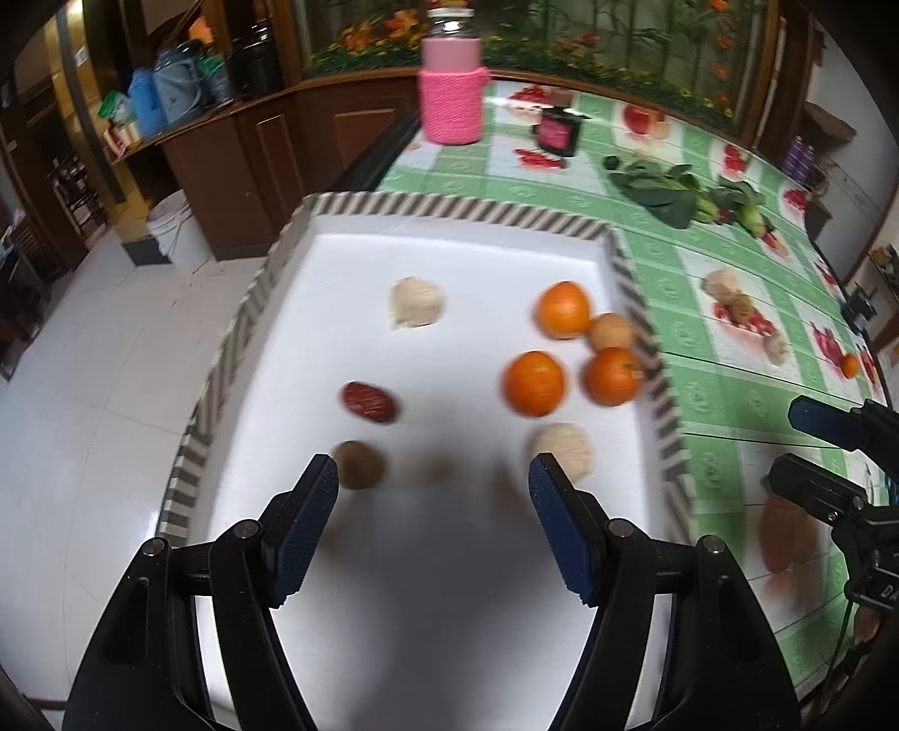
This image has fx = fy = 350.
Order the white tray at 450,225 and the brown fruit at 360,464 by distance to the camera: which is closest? brown fruit
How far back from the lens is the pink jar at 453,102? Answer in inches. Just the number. 12.4
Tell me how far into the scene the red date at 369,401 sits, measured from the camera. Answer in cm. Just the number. 15.8
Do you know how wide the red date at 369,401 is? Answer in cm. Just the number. 1.6
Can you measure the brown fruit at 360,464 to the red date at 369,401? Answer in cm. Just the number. 3.1
